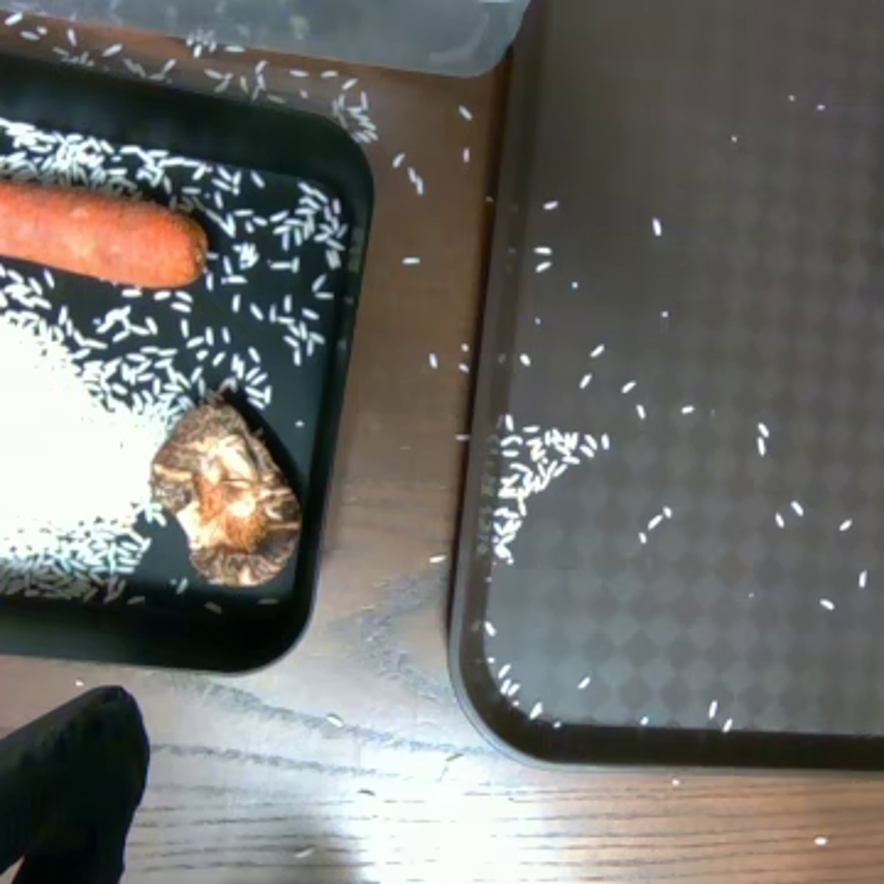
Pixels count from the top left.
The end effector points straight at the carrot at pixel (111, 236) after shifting 13.5 cm to the left and 1.8 cm up.
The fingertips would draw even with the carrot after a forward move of 19.3 cm.
